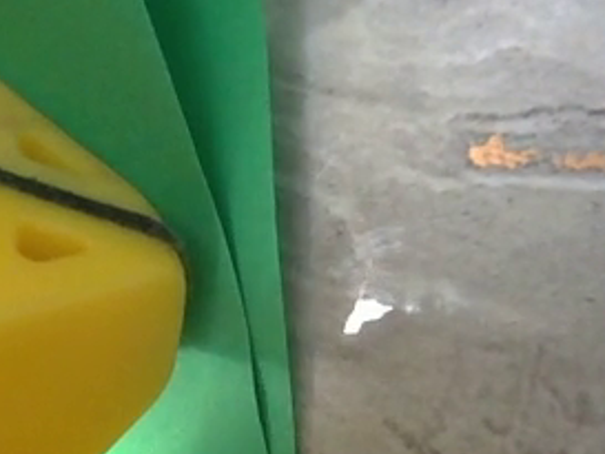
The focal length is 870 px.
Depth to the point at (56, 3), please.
roughly 7 cm
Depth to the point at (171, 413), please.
roughly 8 cm
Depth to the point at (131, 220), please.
roughly 7 cm
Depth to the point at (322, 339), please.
roughly 8 cm
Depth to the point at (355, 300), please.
roughly 7 cm
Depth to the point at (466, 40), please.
roughly 6 cm
